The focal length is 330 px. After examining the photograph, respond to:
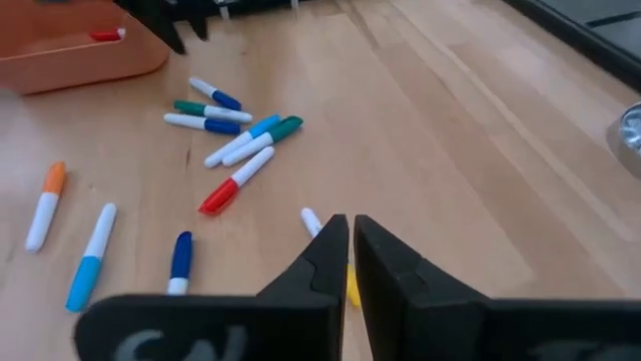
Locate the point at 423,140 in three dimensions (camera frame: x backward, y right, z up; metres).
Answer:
(-0.321, 0.103, 0.040)

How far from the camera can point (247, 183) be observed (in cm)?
29.3

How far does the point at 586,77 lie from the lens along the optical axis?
0.379 m

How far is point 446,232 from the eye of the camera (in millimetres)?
259

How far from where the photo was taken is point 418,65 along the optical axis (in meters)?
0.402

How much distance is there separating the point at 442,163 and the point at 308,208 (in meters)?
0.133

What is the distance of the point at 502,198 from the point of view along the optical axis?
0.278 m

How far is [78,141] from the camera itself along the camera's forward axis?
331 mm

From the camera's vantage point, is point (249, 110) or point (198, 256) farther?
point (249, 110)

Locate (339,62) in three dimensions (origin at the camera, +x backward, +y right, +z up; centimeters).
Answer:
(-40.9, 2.5, 14.9)

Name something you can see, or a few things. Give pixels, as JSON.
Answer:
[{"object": "yellow marker", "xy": [353, 286]}]

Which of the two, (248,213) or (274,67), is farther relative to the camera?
(274,67)

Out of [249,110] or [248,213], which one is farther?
[249,110]

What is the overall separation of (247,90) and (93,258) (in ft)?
0.752

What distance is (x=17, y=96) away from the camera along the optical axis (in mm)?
381

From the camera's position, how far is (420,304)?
5.7 centimetres

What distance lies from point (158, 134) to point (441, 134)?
289mm

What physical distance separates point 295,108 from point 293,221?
0.142 metres
